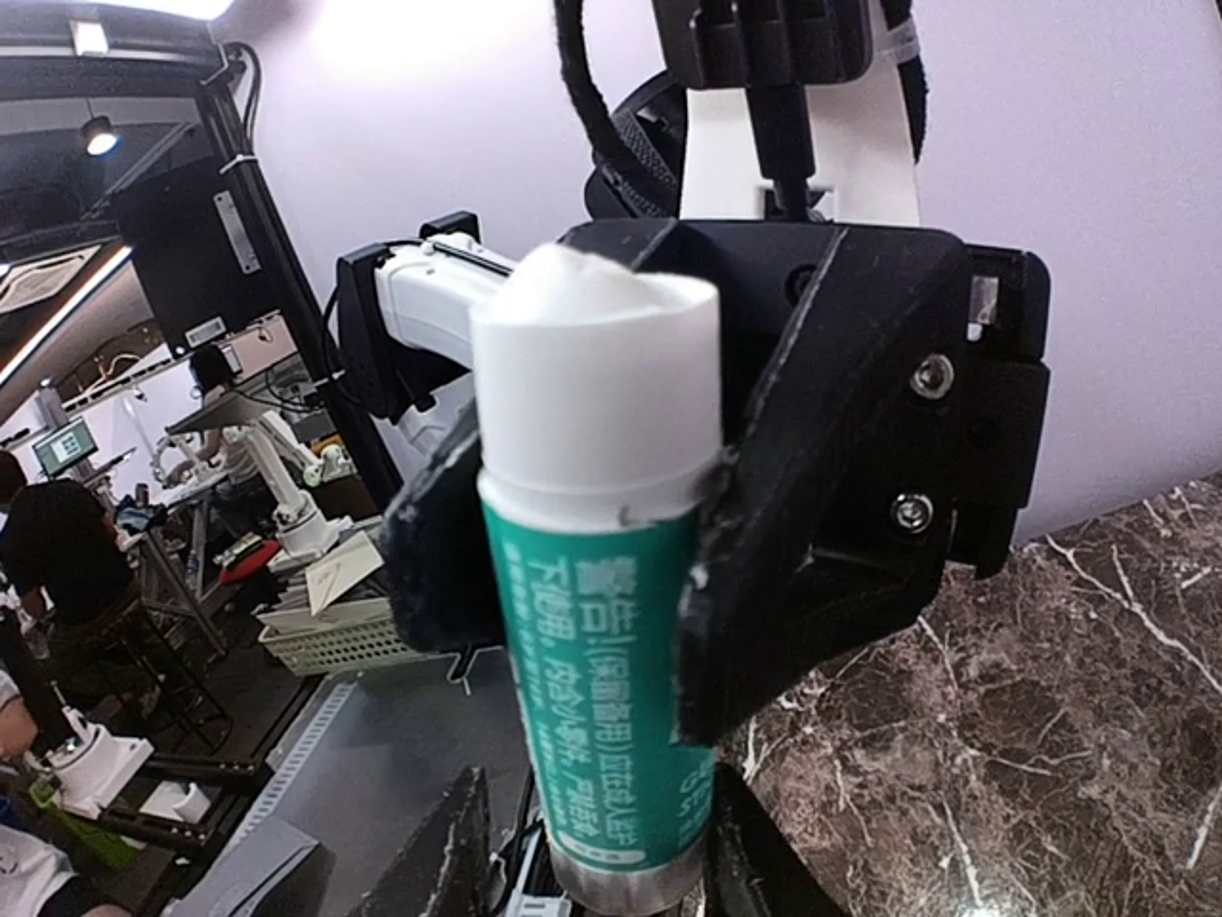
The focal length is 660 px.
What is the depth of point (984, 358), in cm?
10.2
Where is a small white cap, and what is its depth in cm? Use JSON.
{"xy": [596, 354], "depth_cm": 4.7}
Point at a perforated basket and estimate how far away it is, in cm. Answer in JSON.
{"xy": [367, 644], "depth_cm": 76.7}
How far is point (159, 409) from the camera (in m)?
3.247
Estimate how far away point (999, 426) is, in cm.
10.2
